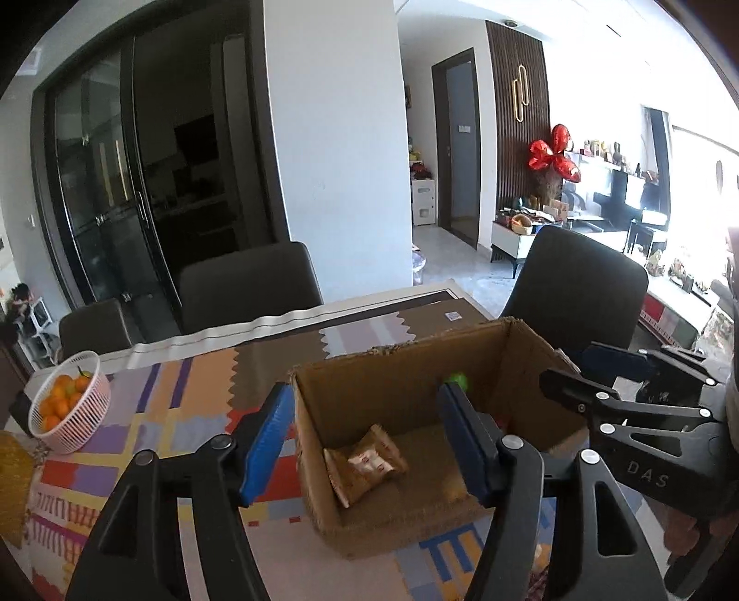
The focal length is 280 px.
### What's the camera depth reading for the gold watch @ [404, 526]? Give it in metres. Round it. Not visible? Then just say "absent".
absent

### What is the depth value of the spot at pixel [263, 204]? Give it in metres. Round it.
1.25 meters.

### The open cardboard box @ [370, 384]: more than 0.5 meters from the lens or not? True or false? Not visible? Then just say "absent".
False.

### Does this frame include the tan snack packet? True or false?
True.

